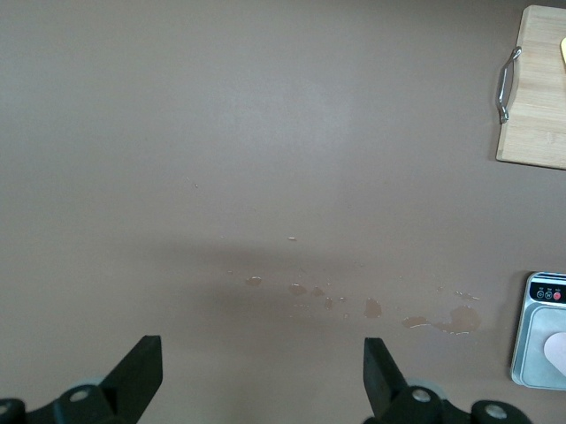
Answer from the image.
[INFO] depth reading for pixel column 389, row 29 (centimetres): 53.3
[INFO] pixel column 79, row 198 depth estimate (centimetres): 55.2
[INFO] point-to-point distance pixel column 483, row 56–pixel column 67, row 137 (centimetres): 67.4
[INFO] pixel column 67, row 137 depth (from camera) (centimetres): 53.9
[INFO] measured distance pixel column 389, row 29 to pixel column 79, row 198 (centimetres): 56.4
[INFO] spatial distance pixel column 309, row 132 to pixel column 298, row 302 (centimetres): 28.3
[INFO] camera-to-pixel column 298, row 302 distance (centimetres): 58.4
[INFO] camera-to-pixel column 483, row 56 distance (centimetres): 54.2
